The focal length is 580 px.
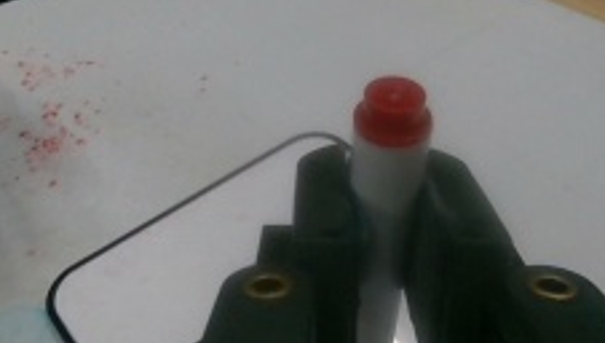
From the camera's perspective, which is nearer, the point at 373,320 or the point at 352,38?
the point at 373,320

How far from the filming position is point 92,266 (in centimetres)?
25.9

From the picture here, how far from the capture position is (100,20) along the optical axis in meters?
0.425

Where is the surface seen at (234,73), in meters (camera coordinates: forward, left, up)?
(0.365, 0.042, 0.061)

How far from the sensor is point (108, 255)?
0.864ft

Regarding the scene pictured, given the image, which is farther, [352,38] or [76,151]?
[352,38]

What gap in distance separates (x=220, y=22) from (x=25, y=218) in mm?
193

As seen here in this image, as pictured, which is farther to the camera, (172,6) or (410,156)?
(172,6)

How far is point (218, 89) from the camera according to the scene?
0.353 m

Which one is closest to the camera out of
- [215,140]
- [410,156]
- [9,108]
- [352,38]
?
[410,156]

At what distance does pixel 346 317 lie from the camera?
0.080m

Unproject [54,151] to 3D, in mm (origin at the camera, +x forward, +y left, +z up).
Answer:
(322, 134, 11)

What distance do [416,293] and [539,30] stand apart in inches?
13.44

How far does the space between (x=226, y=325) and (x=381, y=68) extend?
31.1 cm

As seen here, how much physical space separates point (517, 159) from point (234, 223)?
147 millimetres

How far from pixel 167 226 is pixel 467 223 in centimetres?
21.3

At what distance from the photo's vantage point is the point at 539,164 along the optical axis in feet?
0.951

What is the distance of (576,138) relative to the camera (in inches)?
11.95

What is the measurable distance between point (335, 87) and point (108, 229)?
0.152 m

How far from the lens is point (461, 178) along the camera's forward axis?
0.296 ft

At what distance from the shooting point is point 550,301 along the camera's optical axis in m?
0.067

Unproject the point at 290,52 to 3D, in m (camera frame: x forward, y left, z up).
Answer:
(0.379, 0.007, 0.077)

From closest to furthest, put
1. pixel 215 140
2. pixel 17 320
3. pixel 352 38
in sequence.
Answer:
pixel 17 320
pixel 215 140
pixel 352 38
